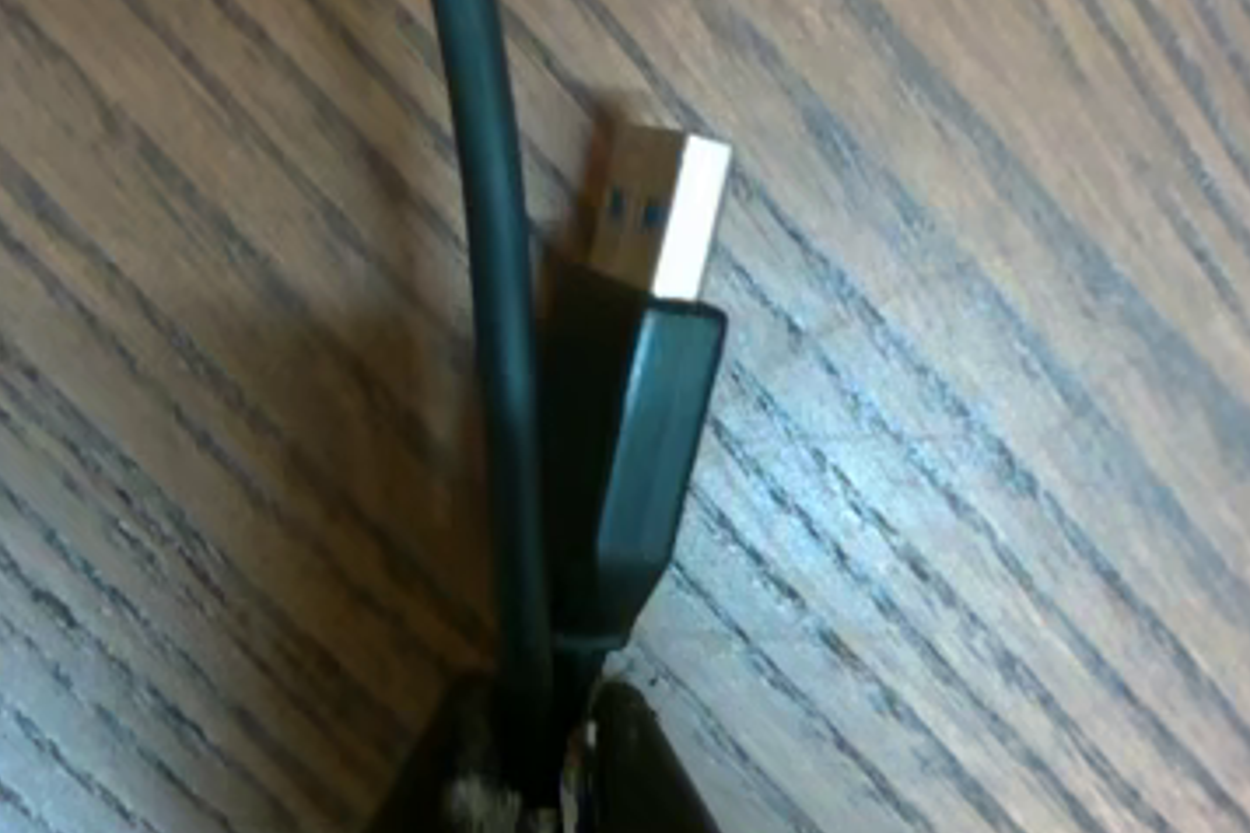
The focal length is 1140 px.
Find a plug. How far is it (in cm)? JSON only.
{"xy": [628, 330], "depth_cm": 8.8}
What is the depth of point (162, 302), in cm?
9.3
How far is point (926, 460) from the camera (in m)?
0.107
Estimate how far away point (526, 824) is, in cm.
8.7
